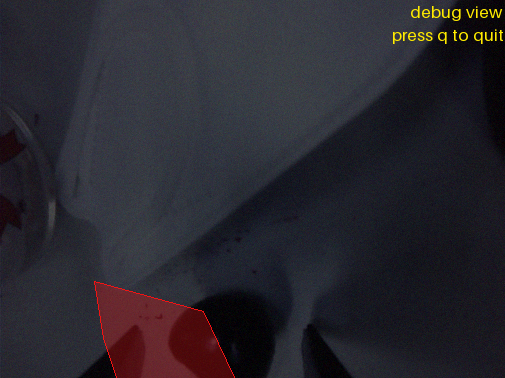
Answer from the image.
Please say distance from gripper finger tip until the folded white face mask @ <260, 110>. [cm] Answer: 5.9
